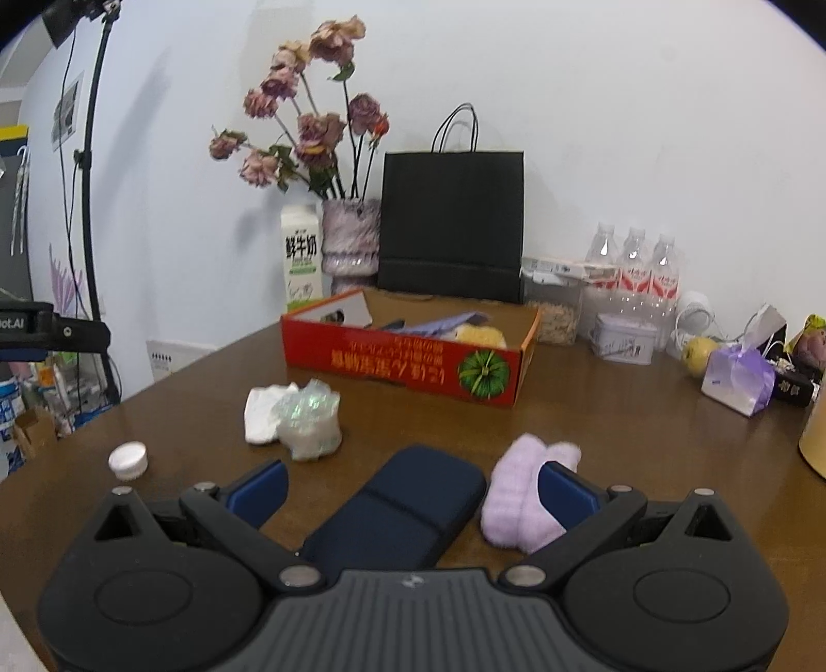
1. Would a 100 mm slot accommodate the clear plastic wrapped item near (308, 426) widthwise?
yes
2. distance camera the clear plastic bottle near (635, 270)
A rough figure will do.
596 mm
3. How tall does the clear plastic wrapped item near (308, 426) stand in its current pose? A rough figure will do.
56 mm
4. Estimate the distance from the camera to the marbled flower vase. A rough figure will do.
659 mm
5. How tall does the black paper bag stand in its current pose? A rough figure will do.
309 mm
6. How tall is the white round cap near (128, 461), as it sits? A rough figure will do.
18 mm
